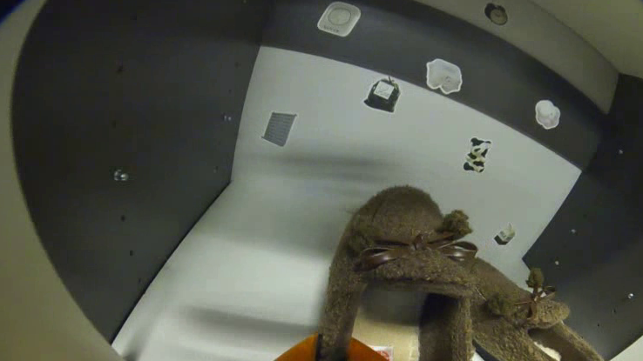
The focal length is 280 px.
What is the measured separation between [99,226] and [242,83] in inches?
8.65

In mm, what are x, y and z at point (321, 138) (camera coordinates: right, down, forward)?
(-1, -56, 325)

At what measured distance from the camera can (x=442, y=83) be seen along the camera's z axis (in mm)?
285

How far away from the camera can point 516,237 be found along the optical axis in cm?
37.8

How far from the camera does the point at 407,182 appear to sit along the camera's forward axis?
347 mm

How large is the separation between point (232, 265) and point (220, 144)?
14.1 centimetres

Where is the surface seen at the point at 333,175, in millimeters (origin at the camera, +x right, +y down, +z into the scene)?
(15, -8, 348)

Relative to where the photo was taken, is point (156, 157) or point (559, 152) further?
point (559, 152)

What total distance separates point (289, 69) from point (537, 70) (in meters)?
0.312

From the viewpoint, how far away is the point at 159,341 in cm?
13.5

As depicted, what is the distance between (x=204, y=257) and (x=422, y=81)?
305mm

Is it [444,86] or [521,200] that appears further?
[521,200]

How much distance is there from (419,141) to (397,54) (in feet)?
0.398

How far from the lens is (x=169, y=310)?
161 millimetres

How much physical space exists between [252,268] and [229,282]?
2.7cm

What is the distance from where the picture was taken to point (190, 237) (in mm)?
238

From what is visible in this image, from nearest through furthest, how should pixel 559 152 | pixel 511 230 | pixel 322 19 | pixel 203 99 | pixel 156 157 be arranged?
1. pixel 156 157
2. pixel 203 99
3. pixel 322 19
4. pixel 559 152
5. pixel 511 230

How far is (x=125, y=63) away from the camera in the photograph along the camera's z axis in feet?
0.307

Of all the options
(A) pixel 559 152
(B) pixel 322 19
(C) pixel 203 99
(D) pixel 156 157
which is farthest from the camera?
(A) pixel 559 152

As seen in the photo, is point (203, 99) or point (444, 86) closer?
point (203, 99)

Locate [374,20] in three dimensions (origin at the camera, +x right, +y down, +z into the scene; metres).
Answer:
(0.053, -0.200, 0.252)

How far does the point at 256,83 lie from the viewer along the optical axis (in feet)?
0.964

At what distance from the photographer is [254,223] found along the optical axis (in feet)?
0.936
